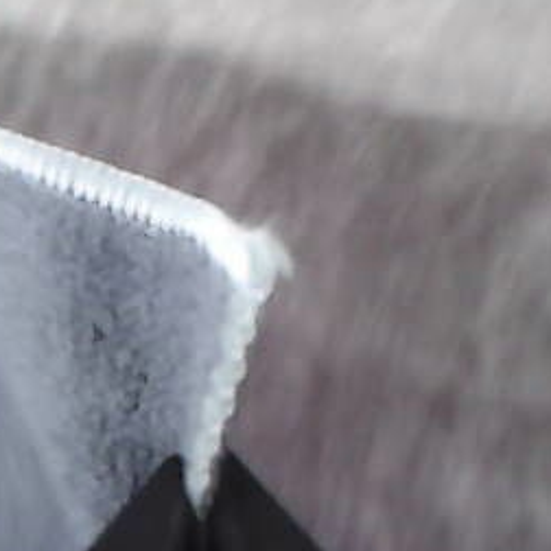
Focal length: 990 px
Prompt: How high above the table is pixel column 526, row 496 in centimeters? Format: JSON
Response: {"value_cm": 0.0}

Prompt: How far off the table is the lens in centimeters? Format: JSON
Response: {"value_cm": 14.6}

